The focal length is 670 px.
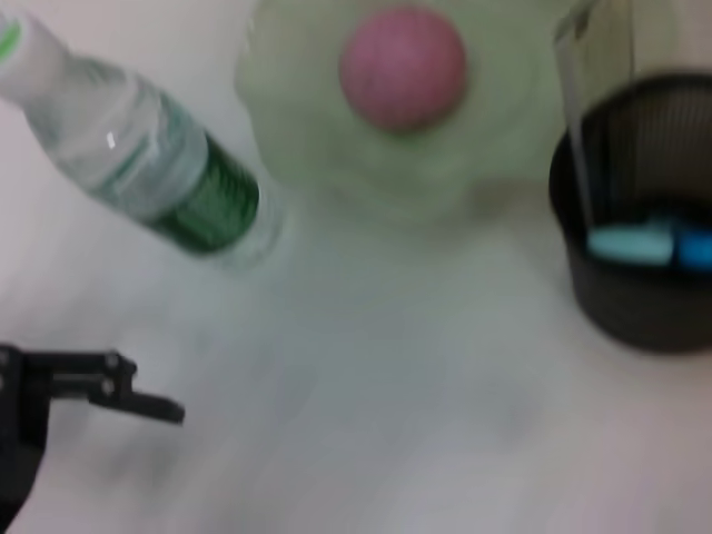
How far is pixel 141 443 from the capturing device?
371 mm

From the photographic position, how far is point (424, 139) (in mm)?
363

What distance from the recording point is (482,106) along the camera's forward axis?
1.194ft

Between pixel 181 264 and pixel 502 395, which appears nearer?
pixel 502 395

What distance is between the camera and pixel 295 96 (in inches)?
14.84

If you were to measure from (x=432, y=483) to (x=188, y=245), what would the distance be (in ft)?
0.547

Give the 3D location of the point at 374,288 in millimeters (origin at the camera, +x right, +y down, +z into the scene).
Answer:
(6, 11, 355)

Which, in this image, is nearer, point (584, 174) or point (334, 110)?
point (584, 174)

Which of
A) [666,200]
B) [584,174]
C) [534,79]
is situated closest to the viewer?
[584,174]

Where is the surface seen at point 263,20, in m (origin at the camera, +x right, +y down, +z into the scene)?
(-0.055, -0.136, 0.371)

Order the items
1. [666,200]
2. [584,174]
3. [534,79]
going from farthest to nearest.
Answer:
1. [534,79]
2. [666,200]
3. [584,174]

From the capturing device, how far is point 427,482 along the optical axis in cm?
31.2

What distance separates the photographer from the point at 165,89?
0.457m

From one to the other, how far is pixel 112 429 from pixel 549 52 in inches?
12.48

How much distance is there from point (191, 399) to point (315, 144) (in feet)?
0.509

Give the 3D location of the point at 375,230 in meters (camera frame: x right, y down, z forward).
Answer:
(0.007, -0.021, 0.366)

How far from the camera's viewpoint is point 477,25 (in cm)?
38.2

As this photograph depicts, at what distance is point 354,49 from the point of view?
0.333 meters

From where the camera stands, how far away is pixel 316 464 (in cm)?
33.3

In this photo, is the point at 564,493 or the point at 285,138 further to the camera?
the point at 285,138

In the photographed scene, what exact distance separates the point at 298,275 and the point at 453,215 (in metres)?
0.091

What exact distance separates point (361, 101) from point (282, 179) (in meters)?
0.074

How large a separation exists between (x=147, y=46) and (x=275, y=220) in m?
0.193
